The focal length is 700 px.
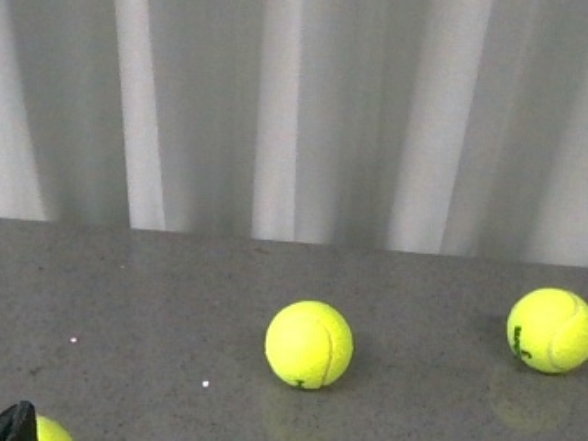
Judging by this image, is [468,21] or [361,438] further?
[468,21]

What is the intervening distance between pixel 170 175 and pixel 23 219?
0.597ft

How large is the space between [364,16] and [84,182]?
13.34 inches

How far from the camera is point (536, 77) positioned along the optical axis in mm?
686

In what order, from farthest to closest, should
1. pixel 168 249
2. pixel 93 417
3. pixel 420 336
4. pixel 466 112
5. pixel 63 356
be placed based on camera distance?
1. pixel 168 249
2. pixel 466 112
3. pixel 420 336
4. pixel 63 356
5. pixel 93 417

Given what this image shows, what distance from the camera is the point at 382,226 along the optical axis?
2.483 ft

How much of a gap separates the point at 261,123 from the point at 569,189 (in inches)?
12.47

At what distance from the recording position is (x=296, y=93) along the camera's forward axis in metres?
0.68

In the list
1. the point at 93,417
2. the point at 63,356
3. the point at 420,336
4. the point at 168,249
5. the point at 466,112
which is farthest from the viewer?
the point at 168,249

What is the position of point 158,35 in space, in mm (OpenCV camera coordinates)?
(-126, -170, 658)

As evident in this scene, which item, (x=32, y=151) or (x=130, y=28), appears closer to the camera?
(x=130, y=28)

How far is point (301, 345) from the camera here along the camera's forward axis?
0.51 m

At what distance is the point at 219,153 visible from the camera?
73.0 cm

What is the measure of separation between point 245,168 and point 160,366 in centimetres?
25.9

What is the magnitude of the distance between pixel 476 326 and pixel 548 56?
260 mm

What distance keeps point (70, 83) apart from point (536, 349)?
502 mm

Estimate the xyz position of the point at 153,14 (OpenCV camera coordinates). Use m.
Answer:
(-0.128, -0.186, 0.646)

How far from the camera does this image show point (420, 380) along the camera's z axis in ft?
1.83

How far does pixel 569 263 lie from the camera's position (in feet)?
2.48

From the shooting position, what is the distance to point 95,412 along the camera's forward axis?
0.49m

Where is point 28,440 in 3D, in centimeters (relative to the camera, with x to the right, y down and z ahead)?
(-3.7, 3.1, 9.3)

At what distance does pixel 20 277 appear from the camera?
649mm
